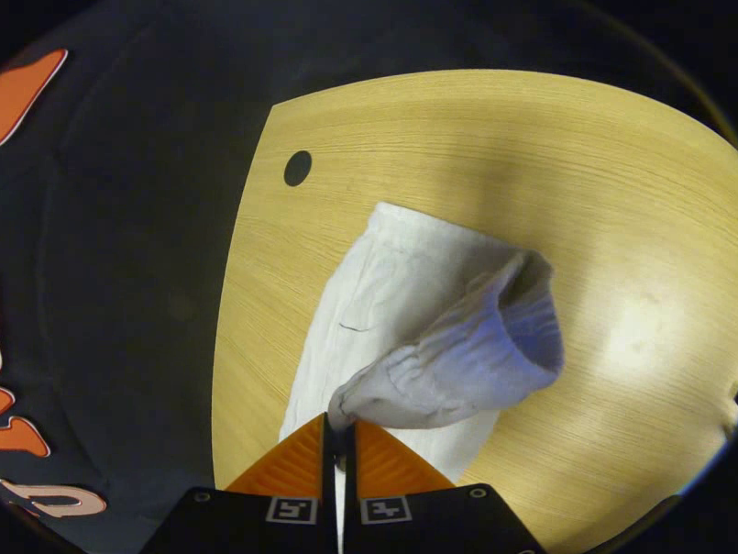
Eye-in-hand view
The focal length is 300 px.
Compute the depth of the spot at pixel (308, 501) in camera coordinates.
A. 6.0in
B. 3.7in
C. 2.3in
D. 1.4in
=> C
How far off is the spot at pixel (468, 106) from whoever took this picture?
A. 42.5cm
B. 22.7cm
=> B
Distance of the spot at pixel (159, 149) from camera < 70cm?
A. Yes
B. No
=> A
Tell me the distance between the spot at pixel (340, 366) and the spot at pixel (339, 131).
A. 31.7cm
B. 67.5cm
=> A
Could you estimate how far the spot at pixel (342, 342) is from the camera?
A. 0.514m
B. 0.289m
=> B
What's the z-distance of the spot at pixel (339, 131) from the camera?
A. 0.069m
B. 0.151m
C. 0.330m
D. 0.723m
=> C
